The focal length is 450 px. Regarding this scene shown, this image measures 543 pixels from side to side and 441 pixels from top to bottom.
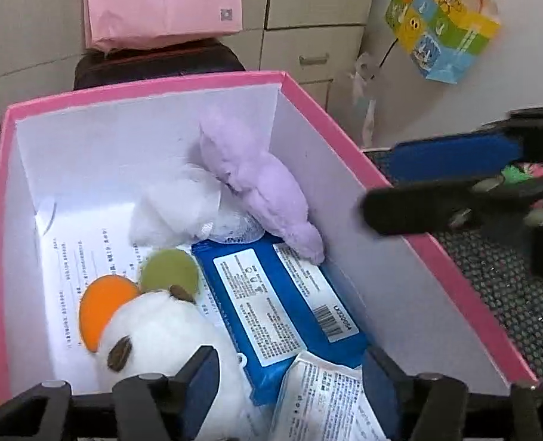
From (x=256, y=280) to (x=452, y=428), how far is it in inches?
9.02

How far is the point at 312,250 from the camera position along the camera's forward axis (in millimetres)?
305

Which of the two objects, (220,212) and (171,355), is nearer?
(171,355)

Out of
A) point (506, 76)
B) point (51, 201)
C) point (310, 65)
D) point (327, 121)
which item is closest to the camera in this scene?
point (327, 121)

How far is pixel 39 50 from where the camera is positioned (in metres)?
0.847

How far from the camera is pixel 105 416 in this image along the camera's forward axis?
90mm

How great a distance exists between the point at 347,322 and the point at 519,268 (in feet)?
0.663

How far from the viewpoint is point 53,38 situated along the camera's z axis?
2.774 feet

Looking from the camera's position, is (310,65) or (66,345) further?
(310,65)

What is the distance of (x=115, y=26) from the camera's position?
0.773 metres

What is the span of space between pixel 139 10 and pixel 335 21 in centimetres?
62.5

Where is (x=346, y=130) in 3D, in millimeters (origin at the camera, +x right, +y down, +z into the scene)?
(231, -281, 1358)

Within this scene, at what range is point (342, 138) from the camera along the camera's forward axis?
27.2 cm

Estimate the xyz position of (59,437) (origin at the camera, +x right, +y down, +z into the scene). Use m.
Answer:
(-0.040, 0.040, 0.069)

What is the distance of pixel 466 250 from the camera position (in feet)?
1.230

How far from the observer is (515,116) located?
18.3 cm

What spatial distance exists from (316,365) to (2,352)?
161 millimetres

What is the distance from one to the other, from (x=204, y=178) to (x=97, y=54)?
2.459ft

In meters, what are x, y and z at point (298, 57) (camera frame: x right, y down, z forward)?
(0.074, -0.471, 1.227)

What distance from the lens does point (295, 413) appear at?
0.217 m

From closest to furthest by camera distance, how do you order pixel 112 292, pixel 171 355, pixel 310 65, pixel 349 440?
pixel 171 355 → pixel 349 440 → pixel 112 292 → pixel 310 65

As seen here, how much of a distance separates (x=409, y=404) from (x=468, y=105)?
1.044 metres

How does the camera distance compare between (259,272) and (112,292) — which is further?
(259,272)
